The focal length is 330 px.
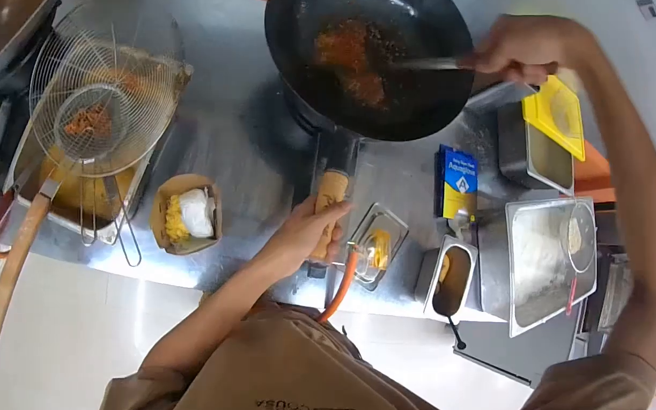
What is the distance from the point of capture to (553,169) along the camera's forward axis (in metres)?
0.92

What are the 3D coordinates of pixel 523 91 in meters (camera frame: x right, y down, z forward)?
(0.518, -0.310, 0.724)

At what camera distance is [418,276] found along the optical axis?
745 mm

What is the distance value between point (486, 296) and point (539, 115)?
0.53 metres

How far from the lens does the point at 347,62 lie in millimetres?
599

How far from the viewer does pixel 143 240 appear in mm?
578

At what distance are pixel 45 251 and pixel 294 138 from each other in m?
0.59

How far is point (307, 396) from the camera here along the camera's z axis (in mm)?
257

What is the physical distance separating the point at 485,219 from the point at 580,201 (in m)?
0.47

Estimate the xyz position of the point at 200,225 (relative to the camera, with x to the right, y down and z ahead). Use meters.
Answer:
(-0.216, 0.033, 0.530)

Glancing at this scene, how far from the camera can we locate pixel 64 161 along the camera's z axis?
1.387ft

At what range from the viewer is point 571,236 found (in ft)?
2.81

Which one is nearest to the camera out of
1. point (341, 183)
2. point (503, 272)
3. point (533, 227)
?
point (341, 183)

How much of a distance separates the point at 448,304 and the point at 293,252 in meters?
0.47

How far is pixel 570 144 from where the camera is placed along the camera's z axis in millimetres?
801

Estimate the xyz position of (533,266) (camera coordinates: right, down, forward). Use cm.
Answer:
(65.0, 17.6, 87.3)

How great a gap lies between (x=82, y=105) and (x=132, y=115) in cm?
11.5

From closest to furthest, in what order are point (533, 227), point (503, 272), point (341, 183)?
point (341, 183) < point (503, 272) < point (533, 227)

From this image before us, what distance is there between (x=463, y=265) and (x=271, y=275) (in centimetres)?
47.9

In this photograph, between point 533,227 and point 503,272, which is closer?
point 503,272

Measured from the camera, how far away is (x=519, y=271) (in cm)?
85.0
